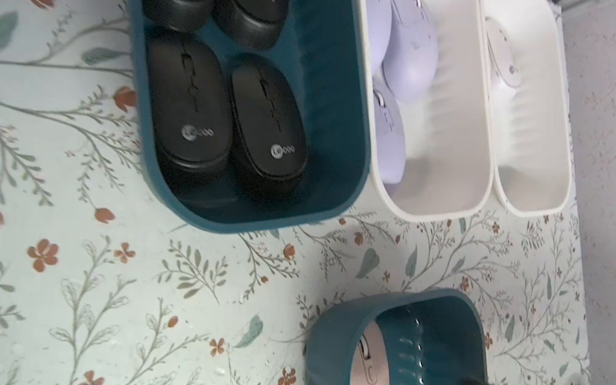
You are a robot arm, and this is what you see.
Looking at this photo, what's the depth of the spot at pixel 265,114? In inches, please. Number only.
11.4
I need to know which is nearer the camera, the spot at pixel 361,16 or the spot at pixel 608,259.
spot at pixel 361,16
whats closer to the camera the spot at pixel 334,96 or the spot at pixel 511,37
spot at pixel 334,96
